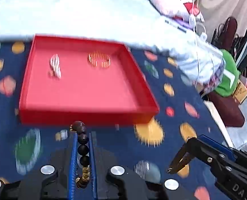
How far apart, point to point, are the surface at 63,100 and the surface at 74,101?
(A) 0.8 inches (B) 2.4 inches (C) 1.4 inches
(A) 0.8 inches
the depth at the surface at 100,137?
(A) 7.9 inches (B) 11.5 inches
(B) 11.5 inches
distance from camera to the surface at 37,23?
(A) 31.3 inches (B) 8.9 inches (C) 4.8 inches (D) 16.7 inches
(D) 16.7 inches
Depth estimate for the surface at 19,18, please.
(A) 16.3 inches (B) 11.0 inches (C) 36.0 inches (D) 24.2 inches
(A) 16.3 inches
Let me know the depth of the surface at 74,101.
(A) 37.9 inches (B) 18.5 inches (C) 26.4 inches (D) 12.9 inches
(D) 12.9 inches
Estimate the distance that separates the surface at 42,116 and the surface at 37,23.
(A) 6.7 inches (B) 1.8 inches (C) 12.9 inches (D) 3.5 inches
(C) 12.9 inches
Along the viewing direction, how far away is the surface at 63,100?
(A) 24.4 inches (B) 12.5 inches
(B) 12.5 inches
The surface at 42,116 is how far from the camera?
(A) 65.8 inches (B) 18.2 inches (C) 9.6 inches (D) 34.6 inches
(C) 9.6 inches
